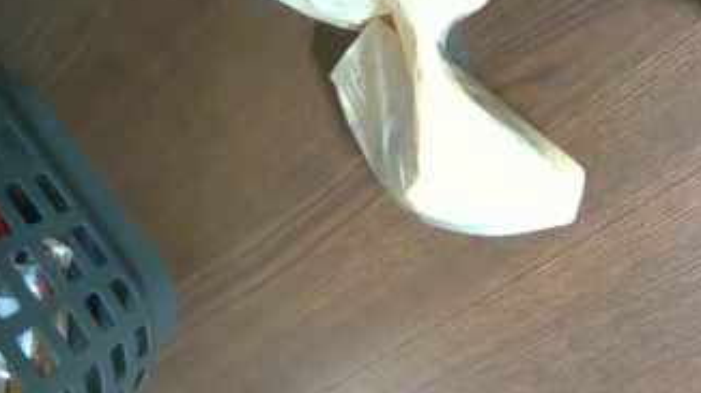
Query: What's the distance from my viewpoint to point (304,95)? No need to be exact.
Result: About 37 cm.
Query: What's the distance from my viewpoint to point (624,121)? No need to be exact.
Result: About 32 cm.
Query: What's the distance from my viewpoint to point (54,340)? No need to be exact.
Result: About 33 cm.
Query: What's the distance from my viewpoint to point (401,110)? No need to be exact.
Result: About 29 cm.
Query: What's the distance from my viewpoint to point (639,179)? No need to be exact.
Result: About 33 cm.
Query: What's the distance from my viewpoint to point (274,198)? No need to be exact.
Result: About 40 cm.
